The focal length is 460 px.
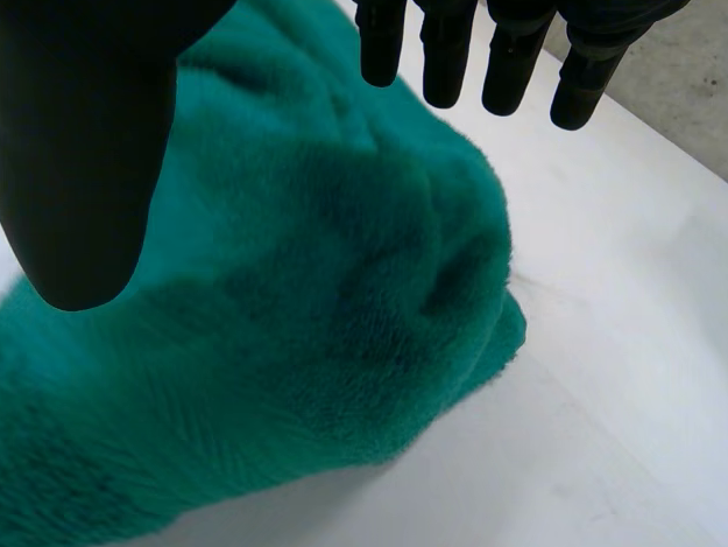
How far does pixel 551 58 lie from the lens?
649 millimetres

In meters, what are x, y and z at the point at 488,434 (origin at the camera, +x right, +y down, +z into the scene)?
(0.052, 0.067, 0.191)

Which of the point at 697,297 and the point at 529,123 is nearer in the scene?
the point at 697,297

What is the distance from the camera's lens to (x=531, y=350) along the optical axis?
0.765 ft

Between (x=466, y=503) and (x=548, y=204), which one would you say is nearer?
(x=466, y=503)

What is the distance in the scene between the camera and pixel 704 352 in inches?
11.44

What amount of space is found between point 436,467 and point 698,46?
64.8cm

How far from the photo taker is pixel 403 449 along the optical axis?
172 millimetres

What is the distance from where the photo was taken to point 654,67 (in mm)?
595

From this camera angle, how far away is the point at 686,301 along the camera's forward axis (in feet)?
1.063

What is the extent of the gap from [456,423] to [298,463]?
0.070 m

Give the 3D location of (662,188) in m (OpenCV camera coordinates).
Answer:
(0.299, -0.085, 0.460)

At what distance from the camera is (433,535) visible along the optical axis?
15.7cm

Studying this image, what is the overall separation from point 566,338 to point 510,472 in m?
0.094

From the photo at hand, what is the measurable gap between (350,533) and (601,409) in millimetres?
144

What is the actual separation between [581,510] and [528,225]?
17.9 centimetres

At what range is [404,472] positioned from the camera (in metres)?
0.167

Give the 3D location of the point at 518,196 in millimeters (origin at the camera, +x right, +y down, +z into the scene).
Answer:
(111, -55, 329)

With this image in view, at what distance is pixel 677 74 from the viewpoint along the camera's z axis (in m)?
0.582

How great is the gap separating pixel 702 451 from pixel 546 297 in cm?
10.5

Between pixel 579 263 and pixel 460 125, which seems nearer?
pixel 579 263

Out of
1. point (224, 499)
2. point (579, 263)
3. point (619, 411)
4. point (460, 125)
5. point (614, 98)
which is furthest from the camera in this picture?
point (614, 98)

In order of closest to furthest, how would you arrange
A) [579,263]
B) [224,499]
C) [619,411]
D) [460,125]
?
[224,499] < [619,411] < [579,263] < [460,125]
